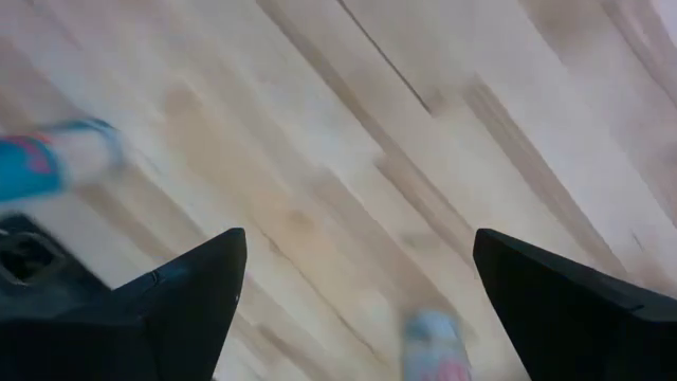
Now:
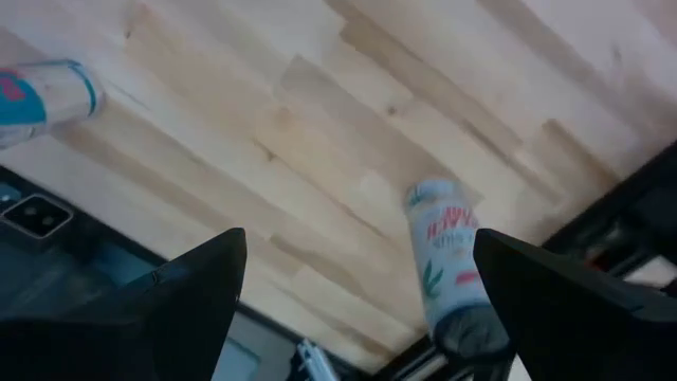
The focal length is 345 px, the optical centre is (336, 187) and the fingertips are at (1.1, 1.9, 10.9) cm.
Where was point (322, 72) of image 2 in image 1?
[346, 189]
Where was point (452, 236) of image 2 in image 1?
out of view
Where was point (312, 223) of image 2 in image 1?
[304, 322]
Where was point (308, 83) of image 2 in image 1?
[334, 197]
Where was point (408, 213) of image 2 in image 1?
[403, 338]
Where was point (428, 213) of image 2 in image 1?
[425, 359]
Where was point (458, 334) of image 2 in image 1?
out of view
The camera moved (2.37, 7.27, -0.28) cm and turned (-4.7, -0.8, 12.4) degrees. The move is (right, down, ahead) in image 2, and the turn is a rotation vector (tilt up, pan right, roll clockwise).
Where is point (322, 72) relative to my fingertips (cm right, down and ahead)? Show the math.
Same point in image 1: (346, 189)
Lens distortion: small
With the camera's turn undone = (346, 189) rotated by (4.7, 0.8, -12.4) degrees = (348, 158)
Disparity in y = 158 - 72 = 86 px
Pixels from centre = 158 - 187 = -29 px
Depth = (focal length * move down - pixels from centre * move ahead) / disparity = (345 * 7.27 - (-29) * (-0.28)) / 86 = (2508.15 - 8.12) / 86 = 2500.03 / 86 = 29.1 cm
Right of the camera = (x - centre x) * depth / focal length = (322 - 336) * 29.1 / 345 = -1.2 cm
Down from the camera = (y - centre y) * depth / focal length = (72 - 187) * 29.1 / 345 = -9.7 cm
From the fingertips = (right, down, depth) - fingertips = (-1.2, -9.7, 29.1) - (1.1, 1.9, 10.9) = (-2.3, -11.6, 18.2) cm
Would closing now pinch that exact spot? no
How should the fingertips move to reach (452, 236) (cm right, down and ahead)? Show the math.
Same point in image 1: out of view, so can't triangulate
Depth by eye ~ 23.6 cm
Right of the camera = (x - centre x) * depth / focal length = (452 - 336) * 23.6 / 345 = 7.9 cm
Down from the camera = (y - centre y) * depth / focal length = (236 - 187) * 23.6 / 345 = 3.4 cm
From the fingertips = (right, down, depth) - fingertips = (7.9, 3.4, 23.6) - (1.1, 1.9, 10.9) = (6.8, 1.5, 12.7) cm
Would closing now pinch that exact spot? no
